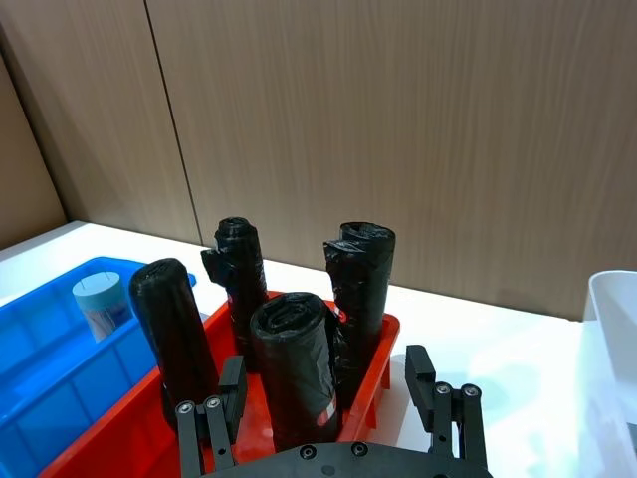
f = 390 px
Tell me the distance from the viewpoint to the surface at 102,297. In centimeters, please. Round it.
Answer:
42 cm
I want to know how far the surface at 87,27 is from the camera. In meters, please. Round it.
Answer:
0.62 m
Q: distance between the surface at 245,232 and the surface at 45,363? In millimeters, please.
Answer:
302 mm
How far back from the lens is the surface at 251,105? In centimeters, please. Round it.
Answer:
53 cm
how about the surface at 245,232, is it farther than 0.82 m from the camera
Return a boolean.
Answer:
False
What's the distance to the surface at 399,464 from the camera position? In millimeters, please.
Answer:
106 mm
